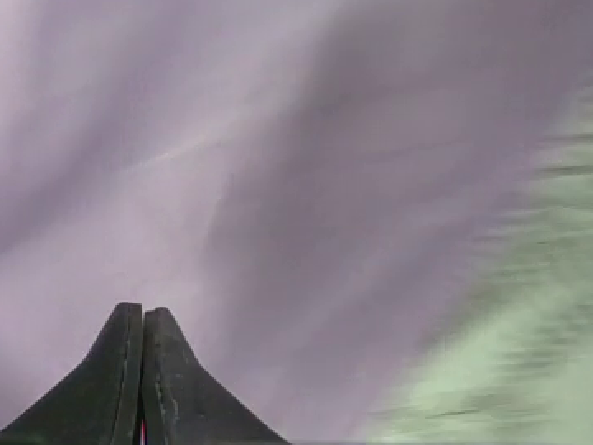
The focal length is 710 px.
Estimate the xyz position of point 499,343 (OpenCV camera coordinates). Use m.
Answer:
(0.053, 0.033, 0.205)

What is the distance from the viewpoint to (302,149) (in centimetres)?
21.1

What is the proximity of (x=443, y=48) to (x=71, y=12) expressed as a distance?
117mm

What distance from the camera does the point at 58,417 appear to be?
0.081 m

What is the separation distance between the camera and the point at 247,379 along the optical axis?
0.224 metres

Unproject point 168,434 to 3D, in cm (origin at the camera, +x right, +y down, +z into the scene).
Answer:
(-1.4, 2.4, 7.8)

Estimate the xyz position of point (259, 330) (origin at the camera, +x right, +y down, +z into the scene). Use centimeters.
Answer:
(-1.2, 3.3, 22.1)

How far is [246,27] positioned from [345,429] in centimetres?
12.2

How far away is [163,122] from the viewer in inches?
8.73

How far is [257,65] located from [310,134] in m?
0.026

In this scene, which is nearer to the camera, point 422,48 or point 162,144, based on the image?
point 422,48

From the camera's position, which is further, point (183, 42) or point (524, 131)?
point (183, 42)

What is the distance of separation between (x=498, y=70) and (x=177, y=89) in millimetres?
90

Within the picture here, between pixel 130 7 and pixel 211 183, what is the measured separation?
0.202ft

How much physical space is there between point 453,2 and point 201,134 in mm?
78

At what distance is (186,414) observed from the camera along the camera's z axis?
0.085 metres

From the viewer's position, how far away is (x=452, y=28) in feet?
0.648

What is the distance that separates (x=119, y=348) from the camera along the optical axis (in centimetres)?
11.0

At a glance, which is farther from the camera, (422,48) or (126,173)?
(126,173)

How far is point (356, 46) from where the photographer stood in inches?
8.05

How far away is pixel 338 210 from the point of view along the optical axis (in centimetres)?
21.1
